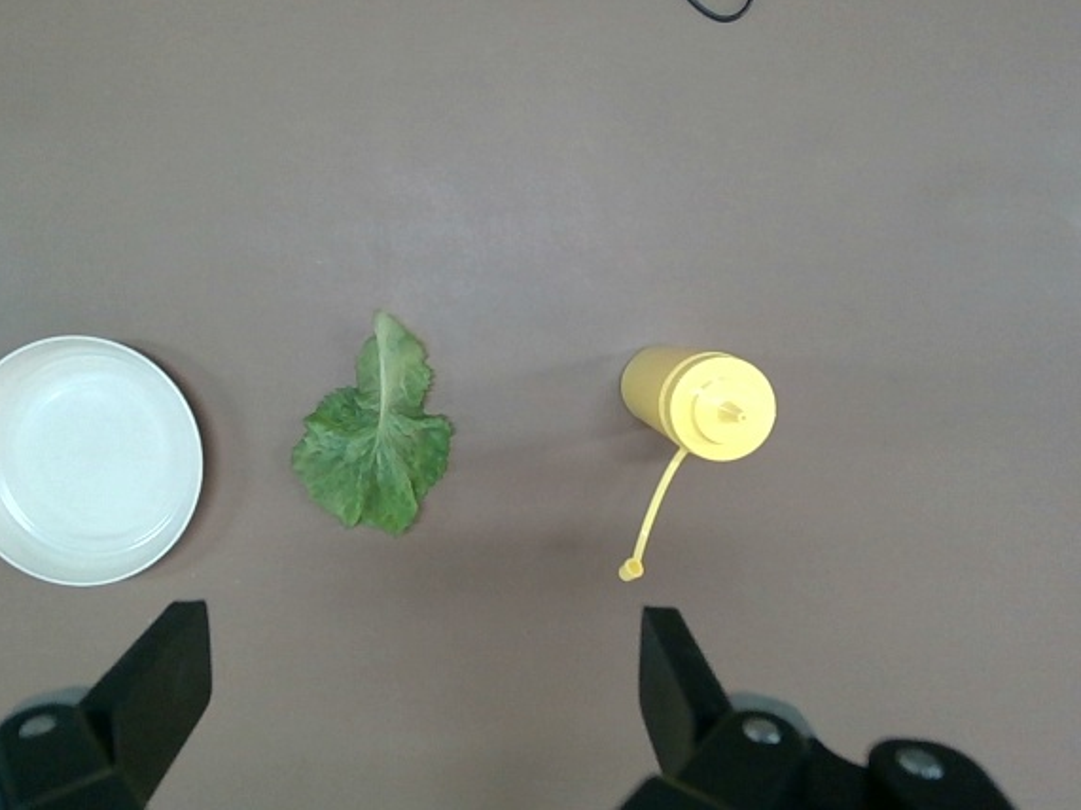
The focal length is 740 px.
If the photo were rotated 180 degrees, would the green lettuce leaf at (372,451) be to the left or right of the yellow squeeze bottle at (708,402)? right
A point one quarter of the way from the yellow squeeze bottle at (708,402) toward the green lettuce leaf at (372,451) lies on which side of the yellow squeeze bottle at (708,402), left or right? left
